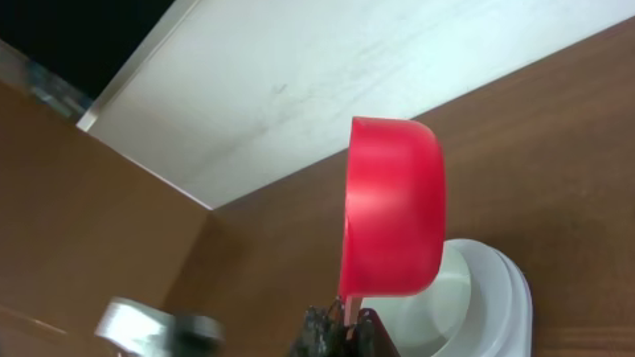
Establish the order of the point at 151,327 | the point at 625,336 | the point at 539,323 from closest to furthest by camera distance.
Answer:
the point at 151,327 → the point at 625,336 → the point at 539,323

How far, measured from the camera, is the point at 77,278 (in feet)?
3.15

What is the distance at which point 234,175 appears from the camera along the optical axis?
103.7 cm

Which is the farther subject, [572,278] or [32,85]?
[32,85]

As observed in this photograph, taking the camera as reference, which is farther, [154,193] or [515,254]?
[154,193]

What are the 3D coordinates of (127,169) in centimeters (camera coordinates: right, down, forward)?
(-47.3, -2.2, 111.1)

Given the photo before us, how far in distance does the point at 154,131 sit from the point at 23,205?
11.94 inches

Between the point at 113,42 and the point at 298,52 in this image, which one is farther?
the point at 113,42

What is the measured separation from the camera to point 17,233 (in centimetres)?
92.3

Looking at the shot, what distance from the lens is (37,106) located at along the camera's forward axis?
103.9cm

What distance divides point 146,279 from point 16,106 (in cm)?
48.6

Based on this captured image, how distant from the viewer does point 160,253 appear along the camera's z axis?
1088 mm

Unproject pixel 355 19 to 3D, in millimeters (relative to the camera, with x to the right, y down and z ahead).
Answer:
(56, -231, 616)

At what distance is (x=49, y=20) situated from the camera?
1.01 meters

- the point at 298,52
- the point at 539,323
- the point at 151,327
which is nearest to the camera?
the point at 151,327

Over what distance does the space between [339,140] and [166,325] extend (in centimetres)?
63.5

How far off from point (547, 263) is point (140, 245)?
0.93 meters

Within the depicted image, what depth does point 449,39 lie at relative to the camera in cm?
59.4

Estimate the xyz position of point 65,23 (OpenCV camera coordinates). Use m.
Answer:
(-0.569, -0.353, 1.008)

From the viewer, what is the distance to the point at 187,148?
1010 millimetres

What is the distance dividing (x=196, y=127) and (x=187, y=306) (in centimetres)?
37.9

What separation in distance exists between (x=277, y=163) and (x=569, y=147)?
0.62 metres

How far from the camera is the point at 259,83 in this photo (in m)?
0.78
